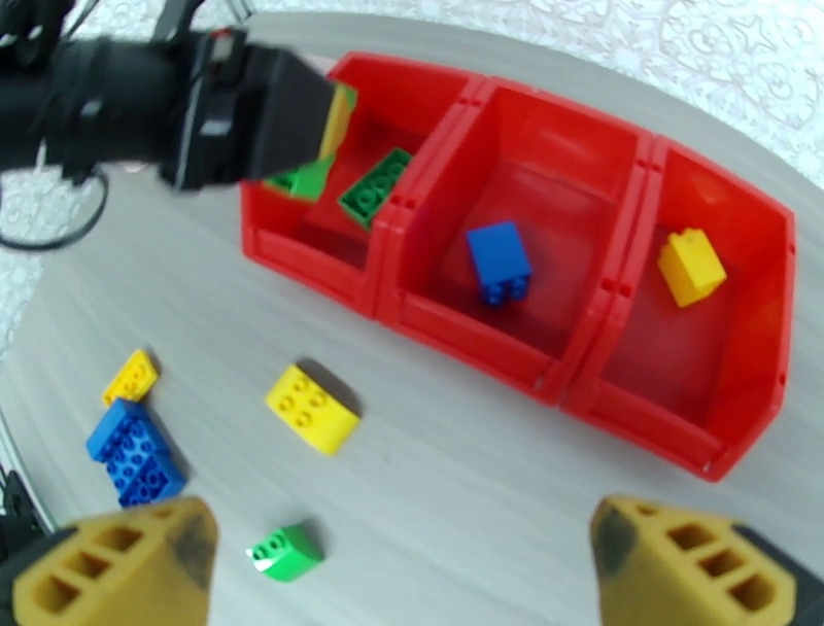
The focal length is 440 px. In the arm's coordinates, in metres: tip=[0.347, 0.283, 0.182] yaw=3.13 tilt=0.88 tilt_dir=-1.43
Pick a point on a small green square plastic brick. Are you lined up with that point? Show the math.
Small green square plastic brick: pixel (287, 553)
Where the gripper would land if it went straight down: (466, 500)
Gap right in the picture ≈ -0.105 m
Gap up in the picture ≈ -0.035 m
Picture right, in the arm's axes = (cos(yaw), sin(yaw)) = (cos(3.13), sin(3.13)) = (-1.000, 0.012)
Picture up, in the arm's axes = (-sin(yaw), cos(yaw)) = (-0.012, -1.000)
Move = gap right × picture right + gap up × picture up = -0.105 × (-1.000, 0.012) + (-0.035) × (-0.012, -1.000) = (0.105, 0.034) m
Target = tip + move = (0.347, 0.283) + (0.105, 0.034) = (0.452, 0.317) m
Length of the move = √(0.105² + 0.034²) = 0.110 m
Lined up (within 0.02 m)? 0.110 ≥ 0.02, so no
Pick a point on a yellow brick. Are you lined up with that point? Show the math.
Yellow brick: pixel (299, 401)
Where the gripper would land if it went straight down: (466, 500)
Gap right in the picture ≈ -0.103 m
Gap up in the picture ≈ 0.064 m
Picture right, in the arm's axes = (cos(yaw), sin(yaw)) = (cos(3.13), sin(3.13)) = (-1.000, 0.012)
Picture up, in the arm's axes = (-sin(yaw), cos(yaw)) = (-0.012, -1.000)
Move = gap right × picture right + gap up × picture up = -0.103 × (-1.000, 0.012) + 0.064 × (-0.012, -1.000) = (0.102, -0.065) m
Target = tip + move = (0.347, 0.283) + (0.102, -0.065) = (0.449, 0.218) m
Length of the move = √(0.102² + (-0.065)²) = 0.121 m
Lined up (within 0.02 m)? 0.121 ≥ 0.02, so no
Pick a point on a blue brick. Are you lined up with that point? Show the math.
Blue brick: pixel (495, 246)
Where the gripper would land if it went straight down: (466, 500)
Gap right in the picture ≈ 0.028 m
Gap up in the picture ≈ 0.150 m
Picture right, in the arm's axes = (cos(yaw), sin(yaw)) = (cos(3.13), sin(3.13)) = (-1.000, 0.012)
Picture up, in the arm's axes = (-sin(yaw), cos(yaw)) = (-0.012, -1.000)
Move = gap right × picture right + gap up × picture up = 0.028 × (-1.000, 0.012) + 0.150 × (-0.012, -1.000) = (-0.030, -0.150) m
Target = tip + move = (0.347, 0.283) + (-0.030, -0.150) = (0.317, 0.133) m
Length of the move = √((-0.030)² + (-0.150)²) = 0.153 m
Lined up (within 0.02 m)? 0.153 ≥ 0.02, so no
